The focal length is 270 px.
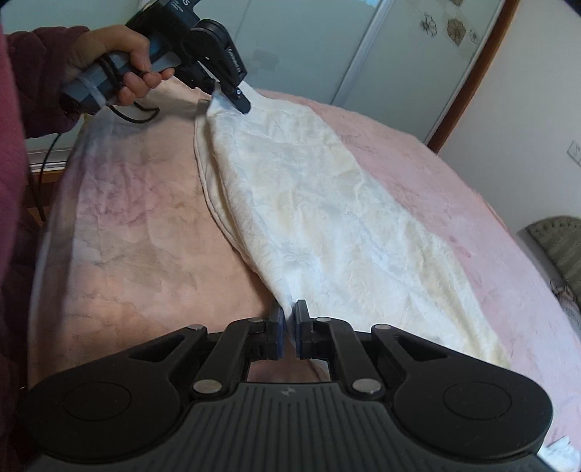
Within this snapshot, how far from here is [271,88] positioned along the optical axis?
92.3cm

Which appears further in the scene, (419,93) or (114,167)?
(419,93)

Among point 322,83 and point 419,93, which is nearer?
point 322,83

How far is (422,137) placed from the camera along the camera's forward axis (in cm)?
151.6

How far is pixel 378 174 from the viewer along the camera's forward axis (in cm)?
43.7

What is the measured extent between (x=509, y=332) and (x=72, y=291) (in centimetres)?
47.7

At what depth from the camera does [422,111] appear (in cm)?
133.3

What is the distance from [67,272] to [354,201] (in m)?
0.257

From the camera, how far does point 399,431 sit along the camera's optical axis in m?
0.043

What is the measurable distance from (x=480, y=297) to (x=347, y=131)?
0.412 m

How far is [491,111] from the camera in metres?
1.146

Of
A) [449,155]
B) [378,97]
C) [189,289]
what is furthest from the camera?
[449,155]

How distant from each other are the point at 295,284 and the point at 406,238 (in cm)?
15.7

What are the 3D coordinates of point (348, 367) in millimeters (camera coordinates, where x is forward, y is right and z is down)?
(63, 14, 31)

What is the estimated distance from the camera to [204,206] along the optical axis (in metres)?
0.207

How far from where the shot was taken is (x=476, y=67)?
43.81 inches

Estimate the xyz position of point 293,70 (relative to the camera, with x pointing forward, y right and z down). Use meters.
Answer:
(0.896, 0.004, -0.689)
